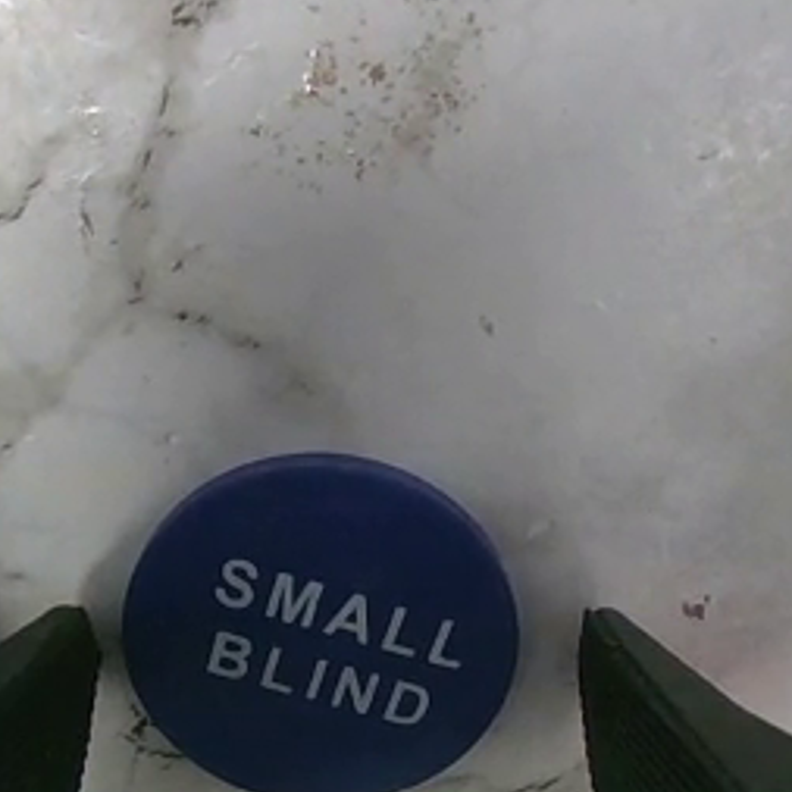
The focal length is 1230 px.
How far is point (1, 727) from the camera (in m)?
0.11
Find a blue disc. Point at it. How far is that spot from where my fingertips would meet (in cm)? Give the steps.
Where the fingertips would meet: pixel (333, 634), depth ~ 14.9 cm
Blue disc: pixel (320, 618), depth ~ 14.8 cm
Forward = object depth - fingertip depth = 14.8 - 14.9 = -0.1 cm
Right of the fingertips ~ -0.2 cm
Down from the fingertips ~ -0.2 cm
Distance = sqrt(forward**2 + right**2 + down**2) = sqrt((-0.1)**2 + (-0.2)**2 + (-0.2)**2) = 0.3 cm
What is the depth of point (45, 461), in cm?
14.3
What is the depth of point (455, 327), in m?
0.14
